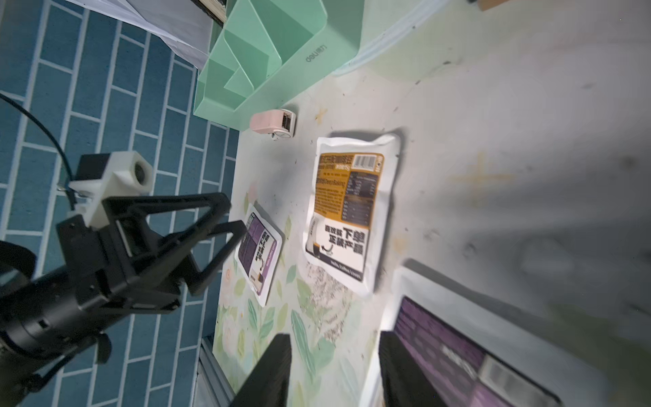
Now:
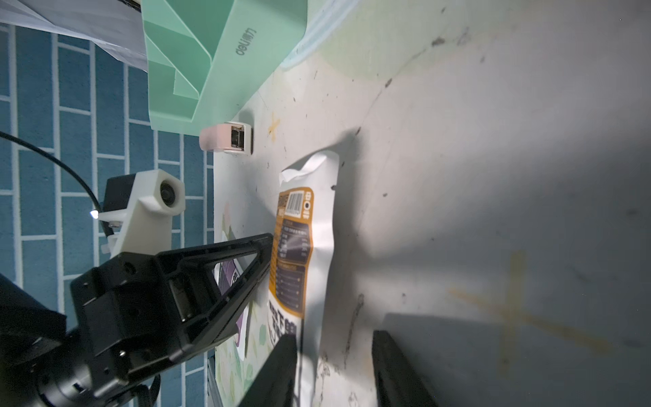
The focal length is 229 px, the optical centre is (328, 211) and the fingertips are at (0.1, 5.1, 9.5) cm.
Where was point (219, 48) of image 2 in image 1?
[295, 55]
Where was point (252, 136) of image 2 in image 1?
[296, 123]
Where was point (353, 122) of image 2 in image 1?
[391, 106]
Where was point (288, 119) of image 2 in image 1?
[337, 107]
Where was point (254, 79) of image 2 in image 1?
[306, 82]
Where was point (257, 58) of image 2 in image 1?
[318, 66]
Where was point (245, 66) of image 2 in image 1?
[306, 70]
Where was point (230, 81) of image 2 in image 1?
[288, 80]
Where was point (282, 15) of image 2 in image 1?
[346, 40]
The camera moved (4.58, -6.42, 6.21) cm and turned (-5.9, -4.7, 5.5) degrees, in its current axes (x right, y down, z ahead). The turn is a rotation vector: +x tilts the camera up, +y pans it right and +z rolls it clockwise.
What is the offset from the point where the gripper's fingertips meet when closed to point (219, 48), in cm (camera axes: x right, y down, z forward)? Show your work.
In image 1: (295, 55)
Lens distortion: small
With the camera's turn undone = (295, 55) rotated by (5.9, 4.7, -5.5) degrees = (295, 23)
Parallax in x = 295 − 219 = 76 px
Pixels from centre = 295 − 328 = -33 px
Depth = (focal length × move right − pixels from centre × move ahead) ÷ parallax = (229 × 4.58 − (-33) × 6.21) ÷ 76 = (1048.82 − (-204.93)) ÷ 76 = 1253.75 ÷ 76 = 16.5 cm
Right of the camera ≈ -7.9 cm
Down from the camera ≈ -10.9 cm
From the fingertips = (right, down, depth) − fingertips = (-7.9, -10.9, 16.5) − (0.1, 5.1, 9.5) = (-8.0, -16.0, 7.0) cm
Between the fingers? no
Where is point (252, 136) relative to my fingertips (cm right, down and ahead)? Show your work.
In image 1: (296, 123)
Lens distortion: small
With the camera's turn undone = (296, 123) rotated by (5.9, 4.7, -5.5) degrees = (304, 99)
Parallax in x = 304 − 252 = 52 px
Pixels from centre = 304 − 328 = -24 px
Depth = (focal length × move right − pixels from centre × move ahead) ÷ parallax = (229 × 4.58 − (-24) × 6.21) ÷ 52 = (1048.82 − (-149.04)) ÷ 52 = 1197.86 ÷ 52 = 23.0 cm
Right of the camera ≈ -7.7 cm
Down from the camera ≈ -7.1 cm
From the fingertips = (right, down, depth) − fingertips = (-7.7, -7.1, 23.0) − (0.1, 5.1, 9.5) = (-7.8, -12.2, 13.5) cm
Between the fingers? no
